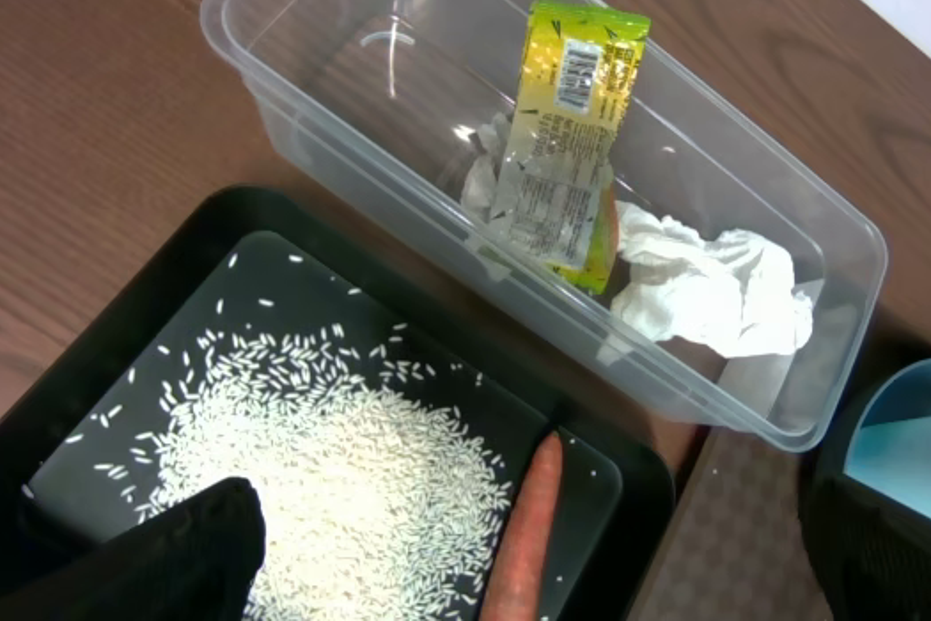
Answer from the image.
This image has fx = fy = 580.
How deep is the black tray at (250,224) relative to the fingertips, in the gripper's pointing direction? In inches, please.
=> Looks like 8.0 inches.
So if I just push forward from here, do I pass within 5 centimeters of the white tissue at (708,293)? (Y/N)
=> N
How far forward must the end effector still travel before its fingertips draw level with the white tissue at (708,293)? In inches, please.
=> It's 8.1 inches.
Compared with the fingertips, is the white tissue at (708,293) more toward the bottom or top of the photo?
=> The white tissue at (708,293) is nearer the top of the photo than the fingertips.
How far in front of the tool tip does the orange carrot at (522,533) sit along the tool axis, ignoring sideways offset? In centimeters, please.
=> Approx. 13.8 centimeters.
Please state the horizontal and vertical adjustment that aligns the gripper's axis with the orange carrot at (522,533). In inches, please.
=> Aligning the claw with the orange carrot at (522,533) in the tool frame takes 0.1 inches left and 6.3 inches down.
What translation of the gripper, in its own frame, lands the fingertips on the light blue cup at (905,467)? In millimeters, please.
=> You'd move 209 millimeters right, 150 millimeters down and 175 millimeters forward.
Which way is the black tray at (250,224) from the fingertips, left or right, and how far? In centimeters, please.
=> Something like 13.9 centimeters left.
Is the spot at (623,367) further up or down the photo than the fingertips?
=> In the photo, the spot at (623,367) appears further up.
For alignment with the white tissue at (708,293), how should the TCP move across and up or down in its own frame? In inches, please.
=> Aligning the claw with the white tissue at (708,293) in the end effector's frame takes 3.8 inches right and 2.3 inches down.
